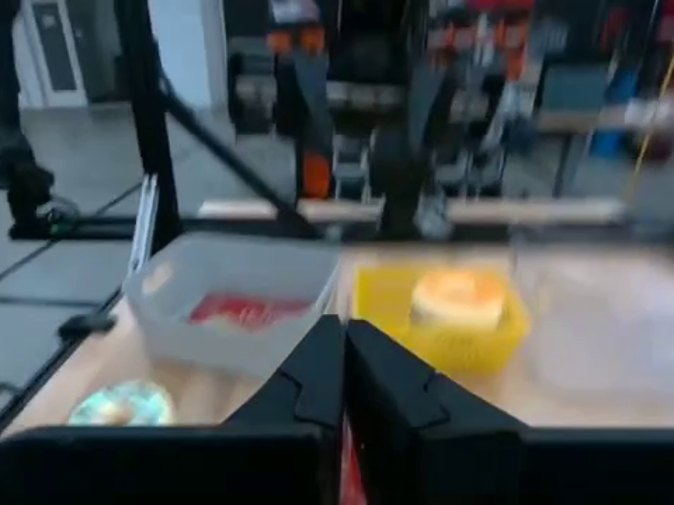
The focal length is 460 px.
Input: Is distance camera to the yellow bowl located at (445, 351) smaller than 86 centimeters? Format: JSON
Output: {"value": true}
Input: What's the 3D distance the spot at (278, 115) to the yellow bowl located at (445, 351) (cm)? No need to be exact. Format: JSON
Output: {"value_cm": 25}
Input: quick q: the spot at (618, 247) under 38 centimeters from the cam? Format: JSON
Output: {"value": false}
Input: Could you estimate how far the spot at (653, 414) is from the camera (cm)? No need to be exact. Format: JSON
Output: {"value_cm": 39}
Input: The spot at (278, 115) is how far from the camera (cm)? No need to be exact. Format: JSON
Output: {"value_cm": 30}
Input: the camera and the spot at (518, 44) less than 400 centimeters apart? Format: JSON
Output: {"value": true}
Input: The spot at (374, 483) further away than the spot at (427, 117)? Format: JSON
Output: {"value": false}
